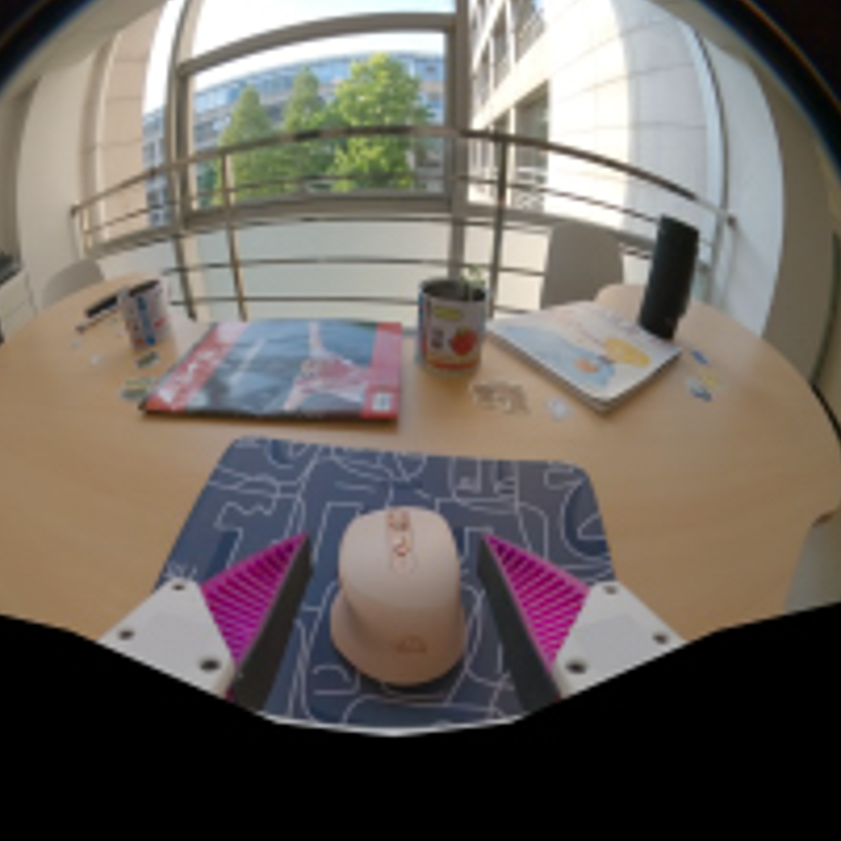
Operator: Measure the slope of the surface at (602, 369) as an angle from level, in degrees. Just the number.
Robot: 1
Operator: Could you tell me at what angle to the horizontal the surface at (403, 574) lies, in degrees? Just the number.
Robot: 2
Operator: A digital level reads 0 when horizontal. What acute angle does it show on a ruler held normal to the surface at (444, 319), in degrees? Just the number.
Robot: 11
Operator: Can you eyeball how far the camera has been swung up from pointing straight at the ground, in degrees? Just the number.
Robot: 50
